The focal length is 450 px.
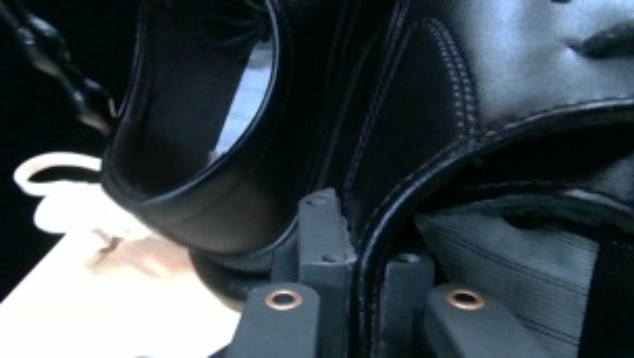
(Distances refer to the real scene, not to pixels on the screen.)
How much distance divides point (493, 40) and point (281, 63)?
0.09 metres

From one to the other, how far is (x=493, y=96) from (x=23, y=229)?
1.13 meters

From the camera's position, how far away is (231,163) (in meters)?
0.16

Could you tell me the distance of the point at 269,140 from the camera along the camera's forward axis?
165 mm

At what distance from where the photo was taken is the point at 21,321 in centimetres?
40.0

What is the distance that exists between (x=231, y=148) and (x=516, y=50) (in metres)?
0.10

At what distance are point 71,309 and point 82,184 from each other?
0.374 feet

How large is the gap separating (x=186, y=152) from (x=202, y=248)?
0.168 feet

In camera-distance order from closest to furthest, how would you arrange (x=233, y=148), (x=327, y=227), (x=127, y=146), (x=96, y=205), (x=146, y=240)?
(x=327, y=227)
(x=233, y=148)
(x=127, y=146)
(x=96, y=205)
(x=146, y=240)

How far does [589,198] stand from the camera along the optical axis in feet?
0.24

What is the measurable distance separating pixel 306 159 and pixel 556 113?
0.12 m

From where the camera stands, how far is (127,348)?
0.35 metres

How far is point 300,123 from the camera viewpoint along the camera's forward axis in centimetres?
17.8

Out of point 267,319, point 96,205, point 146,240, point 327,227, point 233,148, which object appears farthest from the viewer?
point 146,240

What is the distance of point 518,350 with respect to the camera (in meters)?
0.06

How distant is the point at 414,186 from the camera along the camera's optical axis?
0.263 feet

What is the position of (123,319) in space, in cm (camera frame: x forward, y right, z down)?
(36.8, -16.1, 11.7)

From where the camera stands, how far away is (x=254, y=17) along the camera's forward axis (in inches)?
8.46

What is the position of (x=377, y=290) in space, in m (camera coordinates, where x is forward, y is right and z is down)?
(0.081, 0.011, 0.020)

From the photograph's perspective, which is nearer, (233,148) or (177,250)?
(233,148)

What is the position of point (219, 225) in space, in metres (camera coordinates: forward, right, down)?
(0.173, -0.038, 0.018)

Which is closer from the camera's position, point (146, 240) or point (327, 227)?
point (327, 227)

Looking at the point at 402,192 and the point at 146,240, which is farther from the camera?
the point at 146,240
